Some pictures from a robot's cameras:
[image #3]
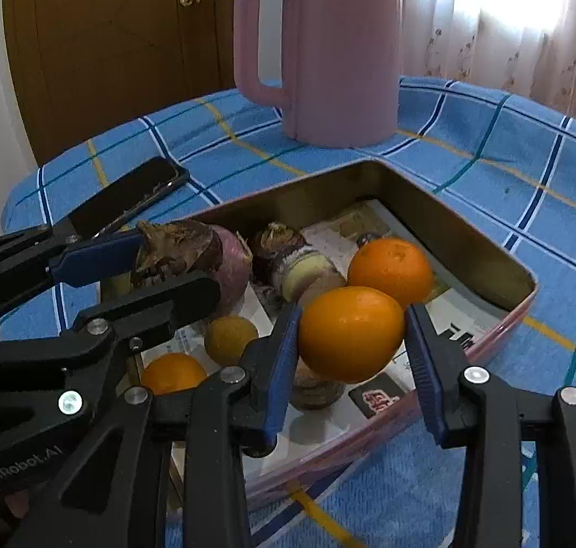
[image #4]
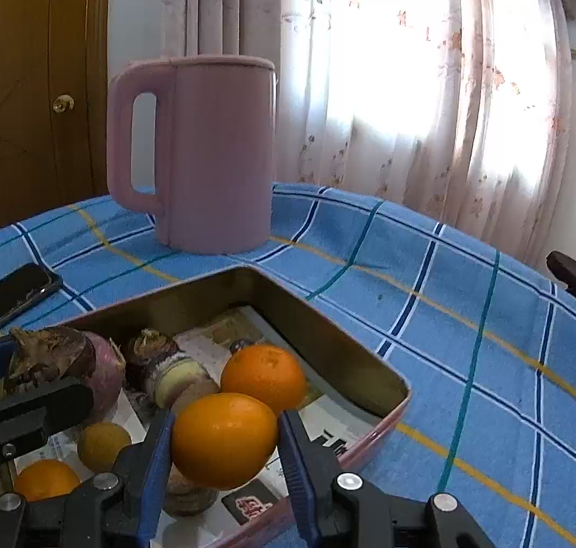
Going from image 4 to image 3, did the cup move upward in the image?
yes
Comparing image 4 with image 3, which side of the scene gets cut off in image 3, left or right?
right
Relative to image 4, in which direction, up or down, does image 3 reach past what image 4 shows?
down
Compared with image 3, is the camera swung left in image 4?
no
